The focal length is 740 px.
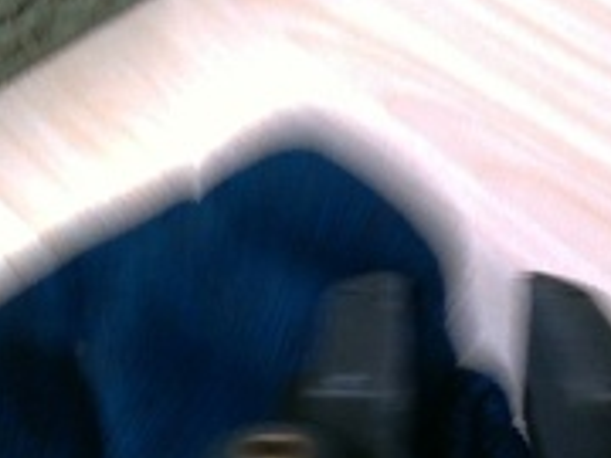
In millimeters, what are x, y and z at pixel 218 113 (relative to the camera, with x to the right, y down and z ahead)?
(-30, -41, 273)

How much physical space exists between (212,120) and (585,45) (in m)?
0.140

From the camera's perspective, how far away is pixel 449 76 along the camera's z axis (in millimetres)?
269

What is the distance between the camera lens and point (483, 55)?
10.74 inches

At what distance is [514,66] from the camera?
268 millimetres

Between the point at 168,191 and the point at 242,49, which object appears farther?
the point at 242,49

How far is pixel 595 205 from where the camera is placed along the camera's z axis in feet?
0.760

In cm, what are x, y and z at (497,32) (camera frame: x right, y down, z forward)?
(7.3, -7.5, 27.9)

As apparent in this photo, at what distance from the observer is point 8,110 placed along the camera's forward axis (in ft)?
0.945

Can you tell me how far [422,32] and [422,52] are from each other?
11mm

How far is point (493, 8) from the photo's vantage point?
0.939 feet

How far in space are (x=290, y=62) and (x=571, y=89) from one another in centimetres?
10.4

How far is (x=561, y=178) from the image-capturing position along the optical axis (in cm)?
23.9

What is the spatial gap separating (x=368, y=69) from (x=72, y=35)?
0.116 meters

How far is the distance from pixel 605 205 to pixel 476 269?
4.9 cm

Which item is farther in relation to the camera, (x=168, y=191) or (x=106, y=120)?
(x=106, y=120)

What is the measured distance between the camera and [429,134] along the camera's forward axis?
0.839ft

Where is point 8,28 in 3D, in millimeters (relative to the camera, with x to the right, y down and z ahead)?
(-104, -71, 280)

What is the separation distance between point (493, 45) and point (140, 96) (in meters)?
0.132

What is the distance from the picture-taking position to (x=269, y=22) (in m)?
0.297
